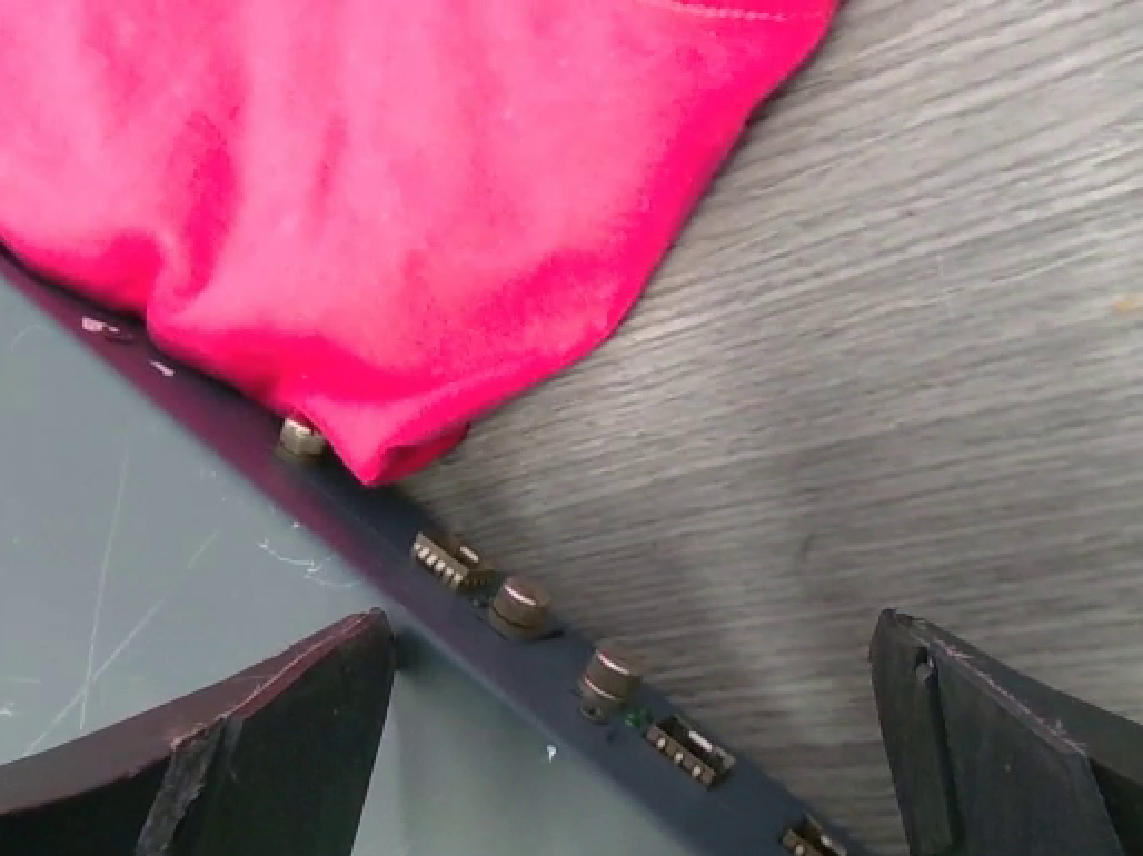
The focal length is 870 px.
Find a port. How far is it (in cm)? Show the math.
Position in the image: (706, 761)
Edge pixels: (653, 725), (726, 775)
Size in the image = √((726 - 653)² + (775 - 725)²) = 88 px
Actual size ≈ 1.6 cm
Distance from the camera = focal length · actual size / size in the image = 870 · 1.6 / 88 = 15.8 cm
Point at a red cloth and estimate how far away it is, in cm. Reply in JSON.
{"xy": [374, 210], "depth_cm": 18.6}
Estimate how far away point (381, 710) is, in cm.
14.5
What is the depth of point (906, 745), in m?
0.133
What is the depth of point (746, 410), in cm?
17.0
